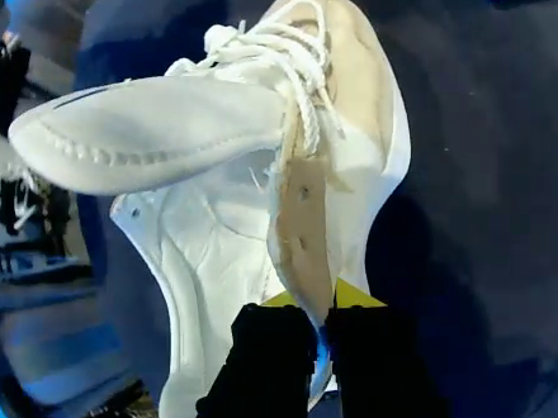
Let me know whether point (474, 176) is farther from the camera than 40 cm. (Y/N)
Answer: N
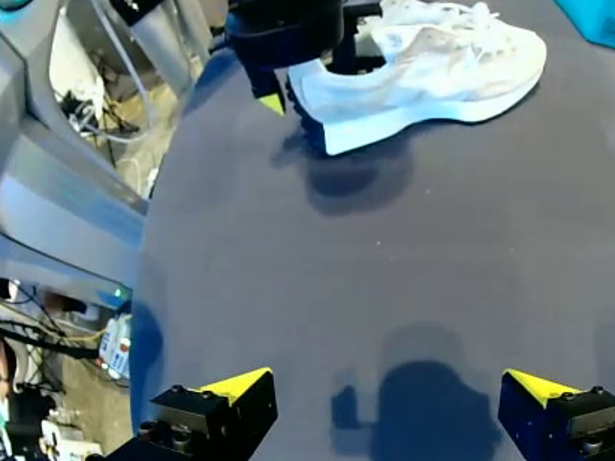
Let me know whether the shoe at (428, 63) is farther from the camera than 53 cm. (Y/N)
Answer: N
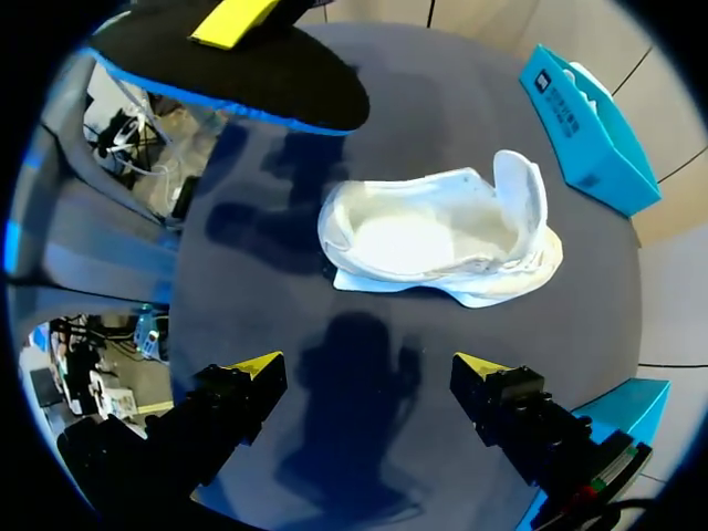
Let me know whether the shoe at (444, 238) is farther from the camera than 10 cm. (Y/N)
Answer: Y
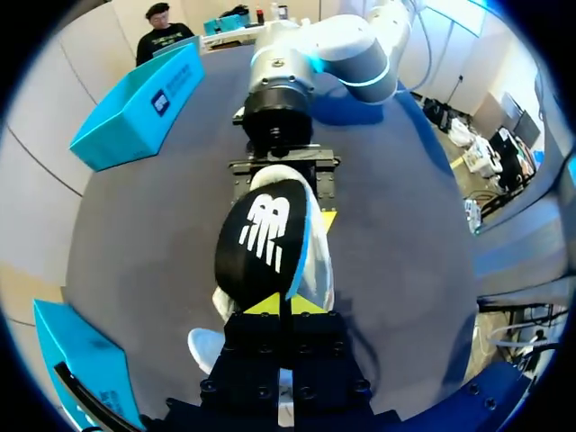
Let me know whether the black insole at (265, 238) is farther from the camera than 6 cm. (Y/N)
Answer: Y
